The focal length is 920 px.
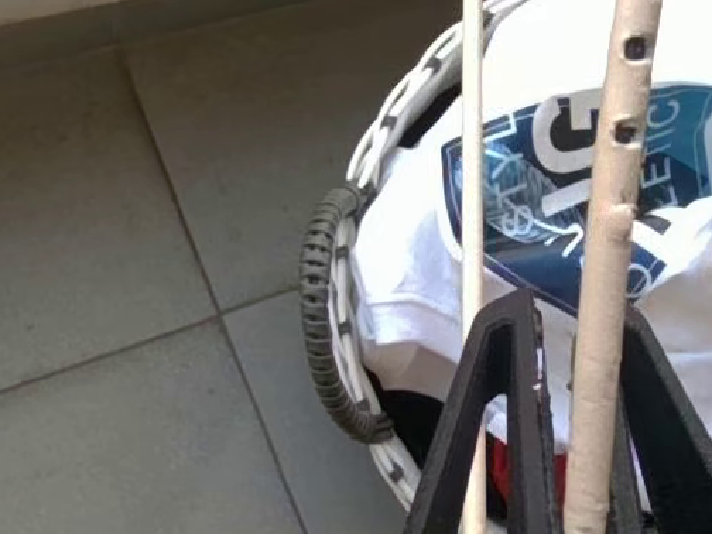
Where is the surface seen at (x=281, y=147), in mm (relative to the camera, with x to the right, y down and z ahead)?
(-63, -104, 848)

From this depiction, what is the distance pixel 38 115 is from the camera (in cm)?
80.2

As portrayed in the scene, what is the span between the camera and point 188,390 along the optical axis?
793 millimetres

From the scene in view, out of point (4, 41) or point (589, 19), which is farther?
point (4, 41)

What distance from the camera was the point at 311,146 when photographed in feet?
2.80

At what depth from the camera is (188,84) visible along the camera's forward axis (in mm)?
835

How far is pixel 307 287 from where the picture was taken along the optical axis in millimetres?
411

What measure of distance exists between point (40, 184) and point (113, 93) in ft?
0.32

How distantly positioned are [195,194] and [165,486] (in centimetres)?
24.8

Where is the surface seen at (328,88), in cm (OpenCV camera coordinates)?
(-2.2, -16.1, 86.6)

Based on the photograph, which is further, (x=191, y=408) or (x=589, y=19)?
(x=191, y=408)

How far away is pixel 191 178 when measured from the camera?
82.4cm

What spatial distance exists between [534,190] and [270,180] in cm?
42.3

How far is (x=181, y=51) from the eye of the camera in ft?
2.75

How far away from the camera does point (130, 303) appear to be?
0.80 meters

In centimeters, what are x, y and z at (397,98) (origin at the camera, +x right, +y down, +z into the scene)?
(2.4, -9.0, 51.0)

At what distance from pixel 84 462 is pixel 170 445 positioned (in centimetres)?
6.7

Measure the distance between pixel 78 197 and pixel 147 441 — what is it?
0.21 metres

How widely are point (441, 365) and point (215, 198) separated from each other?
378mm

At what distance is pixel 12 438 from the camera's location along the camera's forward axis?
757mm

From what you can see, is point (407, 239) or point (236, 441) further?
point (236, 441)
